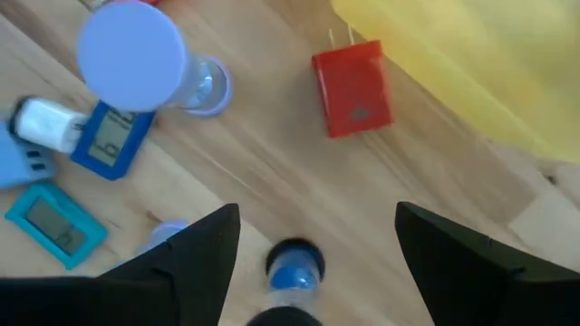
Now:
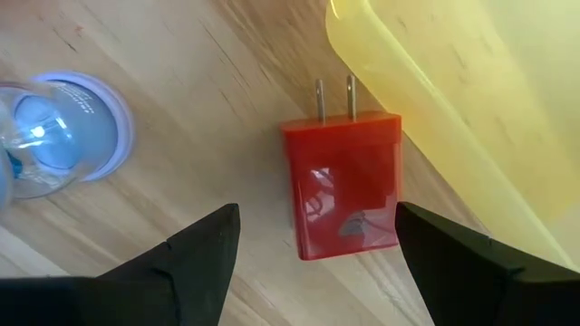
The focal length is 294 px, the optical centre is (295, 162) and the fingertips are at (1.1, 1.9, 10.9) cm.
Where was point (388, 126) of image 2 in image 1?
[372, 46]
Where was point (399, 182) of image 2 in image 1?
[385, 81]
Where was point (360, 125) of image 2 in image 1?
[355, 47]
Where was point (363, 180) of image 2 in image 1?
[362, 81]
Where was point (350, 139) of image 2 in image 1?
[349, 56]
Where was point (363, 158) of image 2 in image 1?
[359, 67]
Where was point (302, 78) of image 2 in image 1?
[319, 31]
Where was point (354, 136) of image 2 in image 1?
[352, 54]
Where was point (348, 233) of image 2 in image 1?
[357, 118]
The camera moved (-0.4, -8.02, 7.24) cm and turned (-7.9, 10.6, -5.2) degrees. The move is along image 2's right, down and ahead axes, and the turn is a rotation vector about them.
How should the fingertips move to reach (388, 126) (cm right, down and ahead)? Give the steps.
Match in image 1: (372, 46)
Lens distortion: small
With the camera's turn undone = (372, 46) rotated by (7.9, -10.6, 5.2) degrees = (331, 7)
Shift in y = 7 - 126 = -119 px
Pixels from centre = 7 - 162 = -155 px
Depth = (focal length * move down - pixels from centre * move ahead) / shift = (294 * (-8.02) - (-155) * 7.24) / (-119) = (-2357.88 - (-1122.2)) / (-119) = -1235.68 / (-119) = 10.4 cm
Right of the camera = (x - centre x) * depth / focal length = (388 - 295) * 10.4 / 294 = 3.3 cm
Down from the camera = (y - centre y) * depth / focal length = (126 - 162) * 10.4 / 294 = -1.3 cm
From the fingertips = (right, down, depth) - fingertips = (3.3, -1.3, 10.4) - (1.1, 1.9, 10.9) = (2.2, -3.2, -0.5) cm
Between the fingers? no
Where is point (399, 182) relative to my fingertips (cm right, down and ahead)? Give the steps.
Match in image 1: (385, 81)
Lens distortion: small
With the camera's turn undone = (385, 81) rotated by (7.9, -10.6, 5.2) degrees = (340, 46)
Shift in y = 46 - 182 = -136 px
Pixels from centre = 46 - 162 = -116 px
Depth = (focal length * move down - pixels from centre * move ahead) / shift = (294 * (-8.02) - (-116) * 7.24) / (-136) = (-2357.88 - (-839.84)) / (-136) = -1518.04 / (-136) = 11.2 cm
Right of the camera = (x - centre x) * depth / focal length = (399 - 295) * 11.2 / 294 = 4.0 cm
Down from the camera = (y - centre y) * depth / focal length = (182 - 162) * 11.2 / 294 = 0.8 cm
From the fingertips = (right, down, depth) - fingertips = (4.0, 0.8, 11.2) - (1.1, 1.9, 10.9) = (2.9, -1.1, 0.3) cm
Between the fingers? maybe
